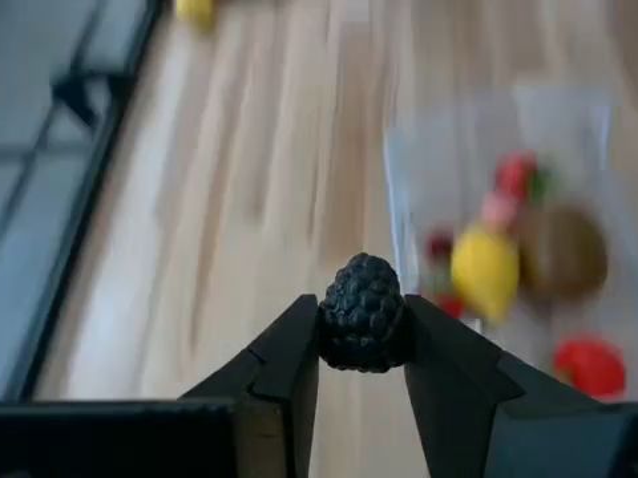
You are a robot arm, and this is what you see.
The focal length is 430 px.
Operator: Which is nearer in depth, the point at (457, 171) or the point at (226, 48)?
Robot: point at (457, 171)
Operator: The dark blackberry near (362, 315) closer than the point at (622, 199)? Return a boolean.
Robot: true
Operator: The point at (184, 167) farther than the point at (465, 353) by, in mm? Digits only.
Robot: 358
